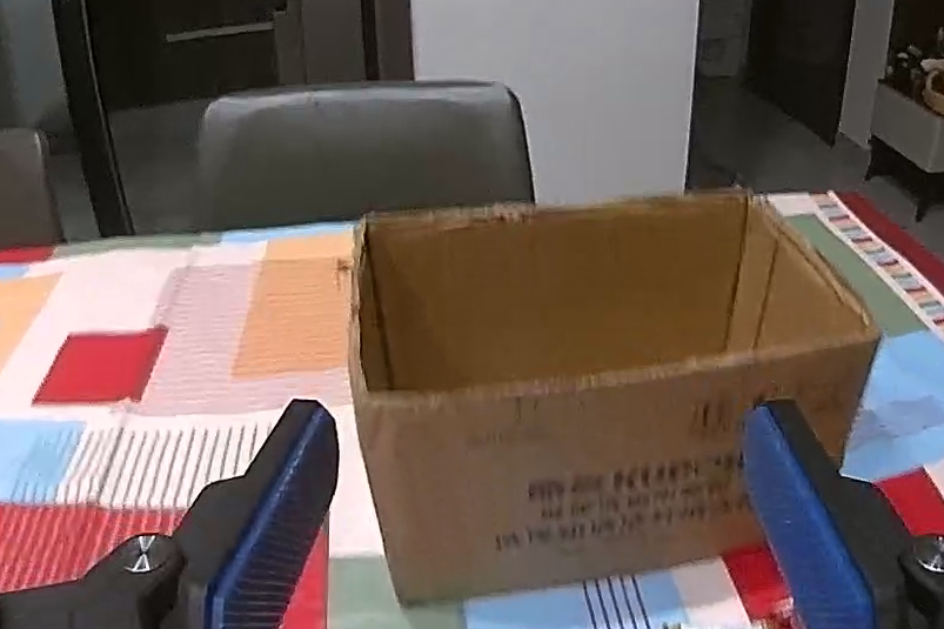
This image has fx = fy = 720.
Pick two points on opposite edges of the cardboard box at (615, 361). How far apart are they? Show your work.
True size: about 20.2 cm
Edges: (605, 203), (630, 574)
Apparent size = sqrt((630 - 605)^2 + (574 - 203)^2) = 372 px
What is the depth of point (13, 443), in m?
0.402
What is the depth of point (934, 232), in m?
2.206
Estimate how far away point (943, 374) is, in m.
0.489
